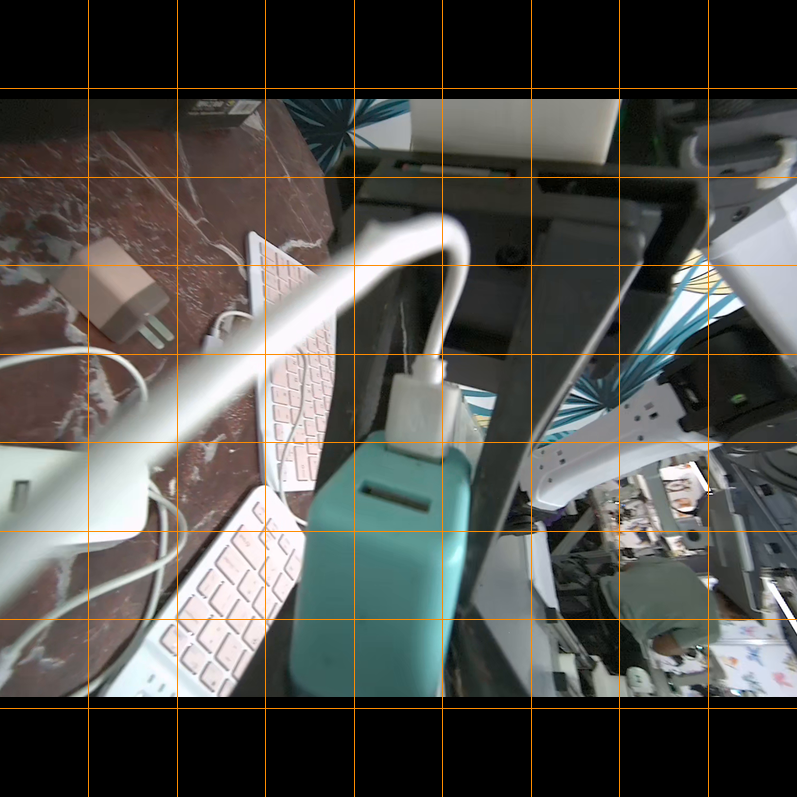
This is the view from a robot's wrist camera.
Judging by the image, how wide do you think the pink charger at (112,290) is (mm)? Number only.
44
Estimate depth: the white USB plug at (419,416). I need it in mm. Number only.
77
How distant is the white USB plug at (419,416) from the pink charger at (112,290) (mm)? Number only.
207
